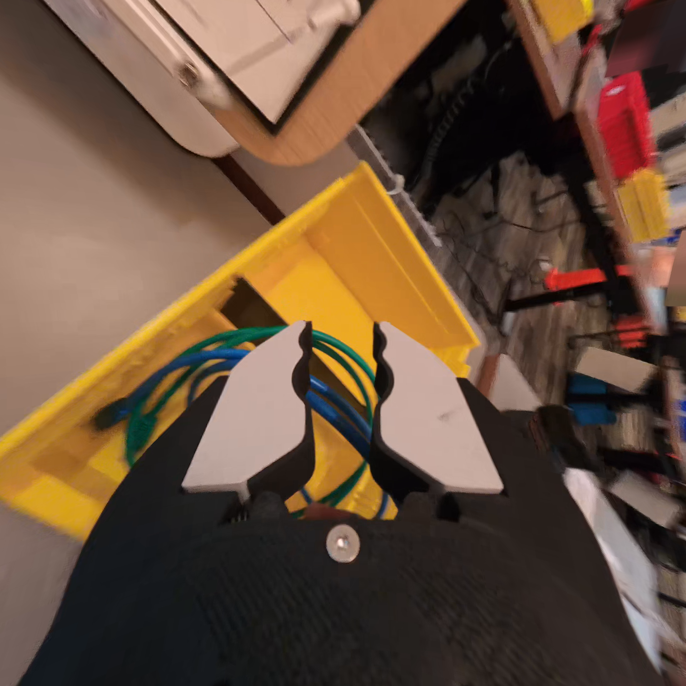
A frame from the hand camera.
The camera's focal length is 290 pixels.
Input: Estimate how far point (342, 465) lies from point (611, 406) in the physical scene. Use m.
Output: 3.36 metres.
Input: depth from camera for point (395, 466)
Use m.
Output: 0.07 metres.
Input: Between point (255, 509) and point (606, 106), what's the distance (m)?
Output: 1.71 metres.
Input: does point (287, 54) sit further than 0.1 metres away from the lens
Output: Yes.
Input: Is point (342, 465) in excess of 0.2 metres from the lens?
Output: Yes.
Input: If I'm looking through this camera, how far away is point (611, 406) (m)?
Output: 2.59 metres.
Input: For point (606, 106) and point (40, 92), which is farther from the camera?
Output: Point (606, 106).
